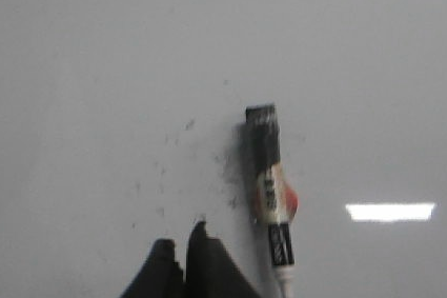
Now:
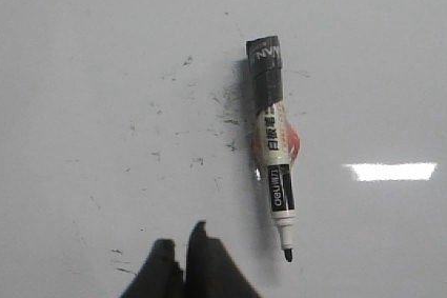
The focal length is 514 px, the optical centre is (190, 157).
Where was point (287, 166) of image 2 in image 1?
[286, 225]
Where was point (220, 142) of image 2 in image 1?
[221, 200]
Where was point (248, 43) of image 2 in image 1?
[247, 110]
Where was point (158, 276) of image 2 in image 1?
on the gripper
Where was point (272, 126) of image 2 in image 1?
[271, 188]
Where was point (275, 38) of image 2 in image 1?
[272, 106]
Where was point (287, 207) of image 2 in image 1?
[287, 263]
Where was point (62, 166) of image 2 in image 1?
[71, 224]
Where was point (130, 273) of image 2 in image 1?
out of view
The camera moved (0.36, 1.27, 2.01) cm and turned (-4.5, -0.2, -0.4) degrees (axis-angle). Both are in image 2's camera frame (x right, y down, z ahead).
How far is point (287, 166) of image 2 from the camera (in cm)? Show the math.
In image 1: (286, 225)
Lens distortion: small
With the camera's turn undone = (286, 225) rotated by (4.5, 0.2, 0.4) degrees = (287, 185)
Disparity in y = 185 - 166 = 19 px
Pixels from centre = 185 - 157 = 28 px
Depth = (focal length * move down - pixels from centre * move ahead) / disparity = (514 * 1.27 - 28 * 2.01) / 19 = (652.78 - 56.28) / 19 = 596.5 / 19 = 31.4 cm
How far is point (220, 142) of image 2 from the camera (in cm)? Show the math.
In image 1: (221, 200)
Lens distortion: small
With the camera's turn undone = (221, 200) rotated by (4.5, 0.2, 0.4) degrees = (223, 160)
Disparity in y = 160 - 142 = 18 px
Pixels from centre = 160 - 157 = 3 px
Depth = (focal length * move down - pixels from centre * move ahead) / disparity = (514 * 1.27 - 3 * 2.01) / 18 = (652.78 - 6.03) / 18 = 646.75 / 18 = 35.9 cm
